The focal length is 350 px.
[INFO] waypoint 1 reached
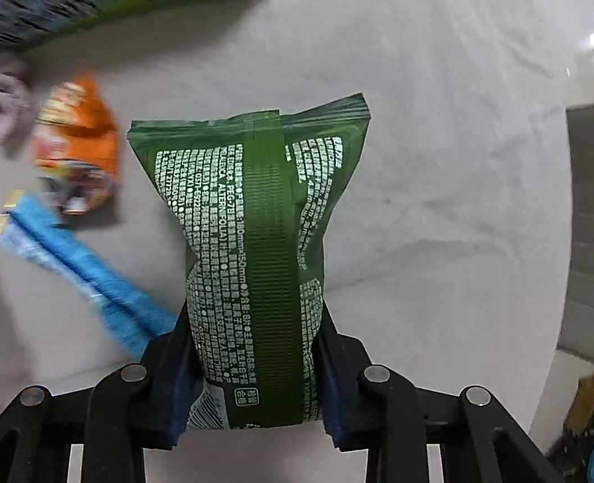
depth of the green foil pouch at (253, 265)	0.077 meters
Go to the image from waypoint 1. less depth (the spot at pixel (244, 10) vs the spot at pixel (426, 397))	the spot at pixel (426, 397)
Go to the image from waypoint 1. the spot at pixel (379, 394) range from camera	0.069 meters
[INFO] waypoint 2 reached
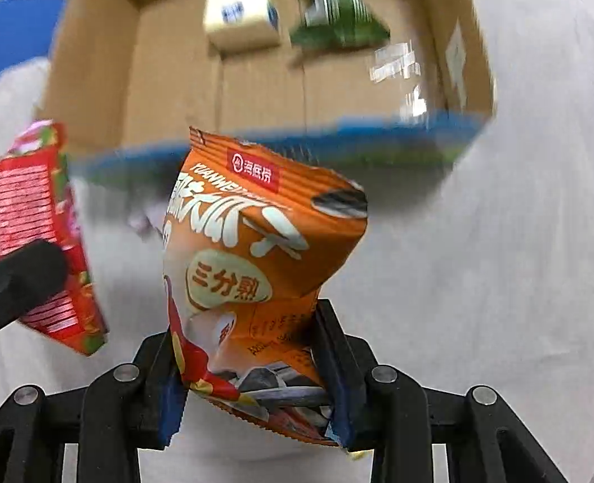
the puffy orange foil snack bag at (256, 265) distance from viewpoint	0.077 meters
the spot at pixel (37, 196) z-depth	0.104 meters
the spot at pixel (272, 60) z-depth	0.292 meters
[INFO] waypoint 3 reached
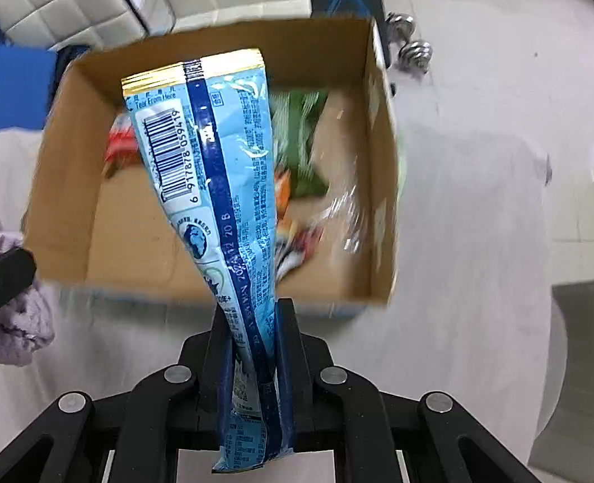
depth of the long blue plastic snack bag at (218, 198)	0.083 meters
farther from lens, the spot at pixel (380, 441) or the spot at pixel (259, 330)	the spot at pixel (259, 330)
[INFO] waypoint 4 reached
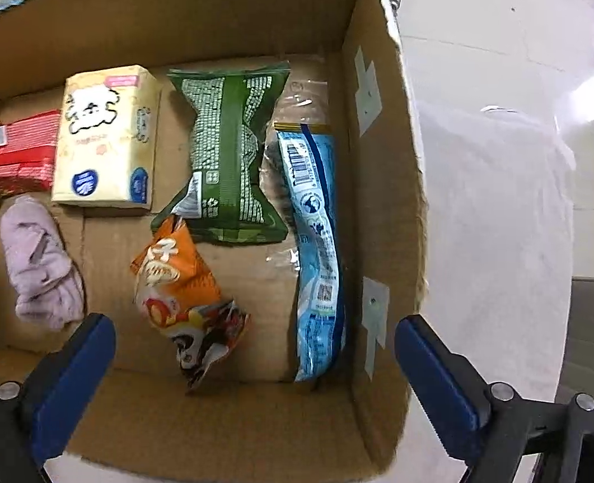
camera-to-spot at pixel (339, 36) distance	0.201 meters
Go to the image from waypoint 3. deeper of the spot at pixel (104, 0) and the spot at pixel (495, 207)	the spot at pixel (104, 0)
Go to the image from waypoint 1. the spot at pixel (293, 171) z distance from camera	0.083 meters
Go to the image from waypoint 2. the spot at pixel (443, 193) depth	0.259 meters
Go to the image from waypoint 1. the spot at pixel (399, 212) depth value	0.144 meters
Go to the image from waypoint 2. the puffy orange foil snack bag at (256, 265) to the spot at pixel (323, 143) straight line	0.152 meters
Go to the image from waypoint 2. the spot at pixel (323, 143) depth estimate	0.211 meters
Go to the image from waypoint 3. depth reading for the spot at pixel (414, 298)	0.324 meters
